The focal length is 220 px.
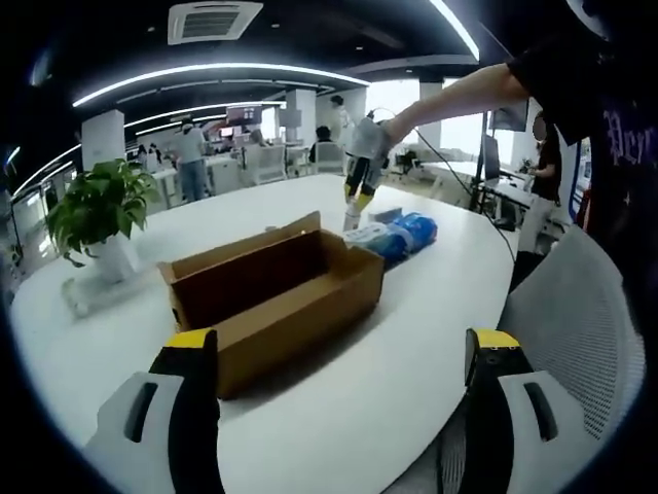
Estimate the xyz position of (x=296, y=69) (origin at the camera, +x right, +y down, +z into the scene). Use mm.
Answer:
(-924, -3765, 3739)

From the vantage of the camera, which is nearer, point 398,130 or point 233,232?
point 398,130

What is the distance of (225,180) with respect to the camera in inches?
110.73

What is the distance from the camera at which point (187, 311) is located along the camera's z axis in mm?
264

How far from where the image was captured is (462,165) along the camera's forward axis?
8.502 ft

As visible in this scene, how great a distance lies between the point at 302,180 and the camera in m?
1.203

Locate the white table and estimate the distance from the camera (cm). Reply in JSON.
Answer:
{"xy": [432, 340], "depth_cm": 27.9}

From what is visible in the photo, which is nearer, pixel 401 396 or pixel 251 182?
pixel 401 396

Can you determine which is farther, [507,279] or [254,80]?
[254,80]

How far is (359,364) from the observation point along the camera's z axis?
0.822 ft

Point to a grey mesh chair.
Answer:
(576, 329)

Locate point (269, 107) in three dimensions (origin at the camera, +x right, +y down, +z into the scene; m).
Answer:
(-2.116, -4.052, 5.669)

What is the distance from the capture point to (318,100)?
6.145m

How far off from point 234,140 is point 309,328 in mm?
3645

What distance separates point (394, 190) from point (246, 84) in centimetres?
587.3

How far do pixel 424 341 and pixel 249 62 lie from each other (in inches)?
194.81

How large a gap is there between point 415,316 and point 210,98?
6986 millimetres

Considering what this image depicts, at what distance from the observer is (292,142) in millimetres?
3843

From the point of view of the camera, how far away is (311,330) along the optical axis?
25.0 centimetres
